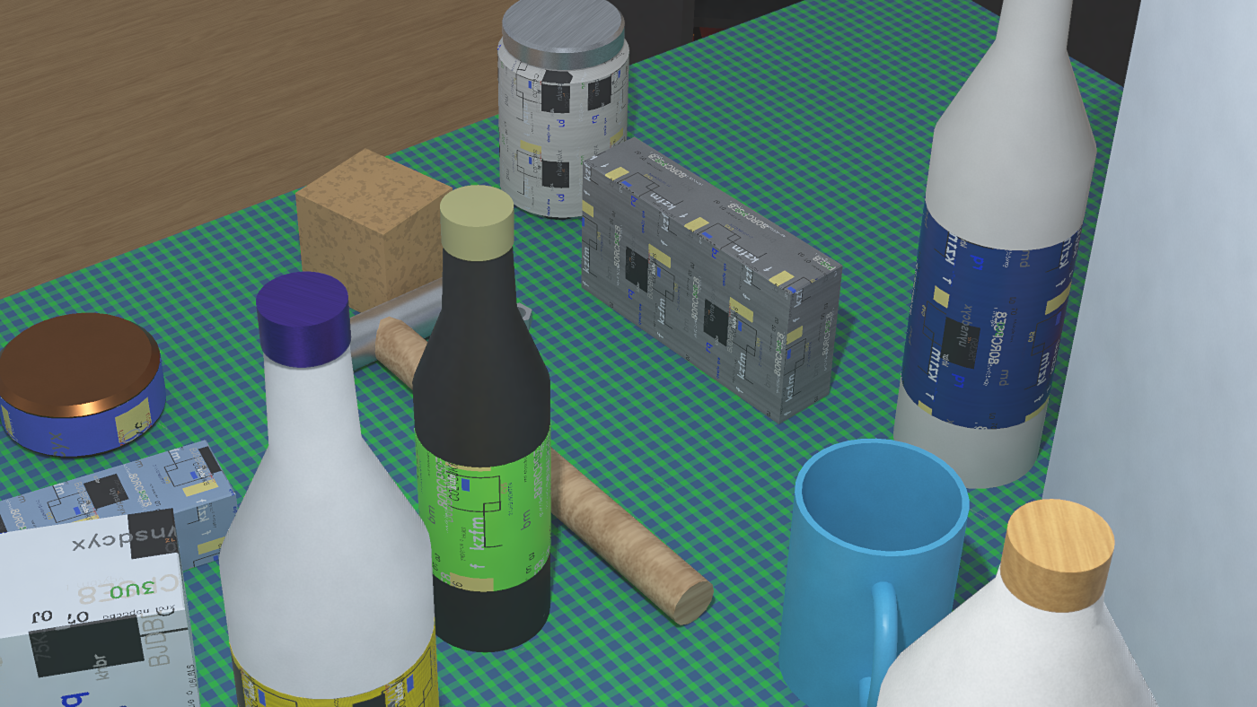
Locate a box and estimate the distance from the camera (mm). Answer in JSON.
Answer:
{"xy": [709, 278], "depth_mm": 1095}

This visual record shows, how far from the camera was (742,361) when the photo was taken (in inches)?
43.45

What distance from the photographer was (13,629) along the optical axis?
0.866m

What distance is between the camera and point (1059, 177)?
953 mm

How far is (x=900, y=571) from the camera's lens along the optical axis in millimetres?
883

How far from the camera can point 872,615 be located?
2.950ft

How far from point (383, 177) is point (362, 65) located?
2.043 metres

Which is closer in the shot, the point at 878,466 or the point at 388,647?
the point at 388,647

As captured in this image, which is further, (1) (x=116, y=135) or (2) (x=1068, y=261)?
(1) (x=116, y=135)

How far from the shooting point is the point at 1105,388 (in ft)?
2.740

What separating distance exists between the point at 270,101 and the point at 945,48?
182.3cm

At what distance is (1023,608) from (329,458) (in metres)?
0.246

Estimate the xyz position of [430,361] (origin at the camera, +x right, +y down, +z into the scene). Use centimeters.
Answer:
(-8.4, 0.3, 88.7)

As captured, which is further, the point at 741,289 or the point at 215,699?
the point at 741,289

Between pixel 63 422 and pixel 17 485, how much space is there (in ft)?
0.132

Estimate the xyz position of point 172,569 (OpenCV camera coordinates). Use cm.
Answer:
(-19.5, 9.3, 89.5)

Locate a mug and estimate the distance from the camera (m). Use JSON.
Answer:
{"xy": [861, 586], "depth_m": 0.890}

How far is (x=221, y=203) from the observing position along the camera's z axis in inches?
112.77

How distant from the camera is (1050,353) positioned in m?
1.029
